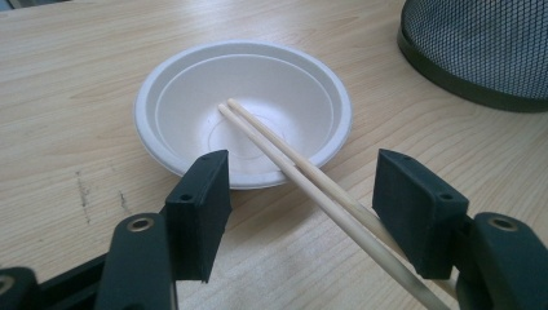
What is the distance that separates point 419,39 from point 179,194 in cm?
29.1

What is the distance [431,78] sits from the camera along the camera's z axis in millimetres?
274

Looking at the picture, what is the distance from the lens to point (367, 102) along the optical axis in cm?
24.9

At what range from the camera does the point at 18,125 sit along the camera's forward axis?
0.203 metres

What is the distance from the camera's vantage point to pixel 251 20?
32.6 cm

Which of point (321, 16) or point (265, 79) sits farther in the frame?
point (321, 16)

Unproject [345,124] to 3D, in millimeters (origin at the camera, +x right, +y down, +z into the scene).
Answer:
(43, -18, 169)

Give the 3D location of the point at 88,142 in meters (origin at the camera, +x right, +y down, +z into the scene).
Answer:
(-0.133, -0.009, 0.199)

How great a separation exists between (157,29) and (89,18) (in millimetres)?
76

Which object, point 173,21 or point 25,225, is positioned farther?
point 173,21

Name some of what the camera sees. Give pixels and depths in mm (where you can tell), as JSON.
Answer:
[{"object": "white paper bowl", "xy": [278, 83], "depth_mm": 213}, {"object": "black mesh waste bin", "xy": [477, 52]}]

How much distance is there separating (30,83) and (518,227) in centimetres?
31.9

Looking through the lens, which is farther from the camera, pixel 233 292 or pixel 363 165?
pixel 363 165

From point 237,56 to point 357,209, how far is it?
15.2cm

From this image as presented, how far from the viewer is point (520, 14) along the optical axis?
0.685ft

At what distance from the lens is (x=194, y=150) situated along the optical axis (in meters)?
0.187

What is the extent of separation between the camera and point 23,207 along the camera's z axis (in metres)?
0.166

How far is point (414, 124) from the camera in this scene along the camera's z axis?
236mm
